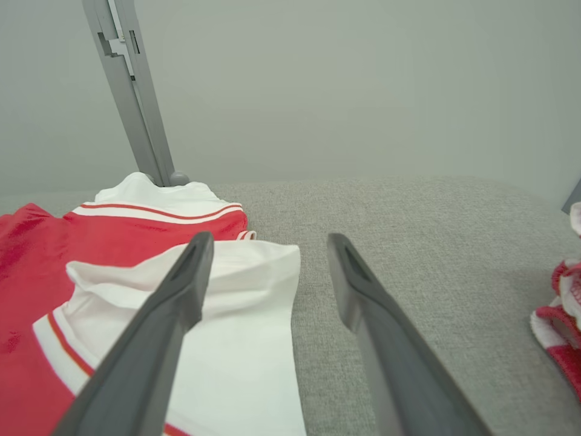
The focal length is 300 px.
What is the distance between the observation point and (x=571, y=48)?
537mm

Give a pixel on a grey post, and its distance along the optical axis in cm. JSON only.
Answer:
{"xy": [130, 90], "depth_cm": 50.9}

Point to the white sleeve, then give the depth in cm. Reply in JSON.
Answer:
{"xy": [236, 326], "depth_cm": 17.9}

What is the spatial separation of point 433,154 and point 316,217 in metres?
0.466

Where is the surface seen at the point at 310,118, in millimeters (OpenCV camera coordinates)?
(37, -189, 571)

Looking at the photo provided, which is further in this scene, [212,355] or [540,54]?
[540,54]

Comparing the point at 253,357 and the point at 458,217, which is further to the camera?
the point at 458,217

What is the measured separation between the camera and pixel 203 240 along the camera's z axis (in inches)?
3.89

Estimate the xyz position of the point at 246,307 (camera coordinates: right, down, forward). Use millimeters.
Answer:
(-28, 56, 185)

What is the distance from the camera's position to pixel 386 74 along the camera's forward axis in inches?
21.13

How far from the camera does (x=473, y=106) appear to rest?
586 mm

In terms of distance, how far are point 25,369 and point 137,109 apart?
50.7 centimetres

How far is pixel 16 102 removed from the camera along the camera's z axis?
0.488 metres

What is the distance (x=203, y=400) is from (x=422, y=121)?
0.603 metres

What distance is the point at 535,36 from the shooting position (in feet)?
1.712

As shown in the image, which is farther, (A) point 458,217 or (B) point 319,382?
(A) point 458,217

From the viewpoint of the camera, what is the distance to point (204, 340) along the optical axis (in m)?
0.171

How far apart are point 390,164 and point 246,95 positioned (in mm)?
325

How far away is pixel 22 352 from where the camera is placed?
14.5 cm
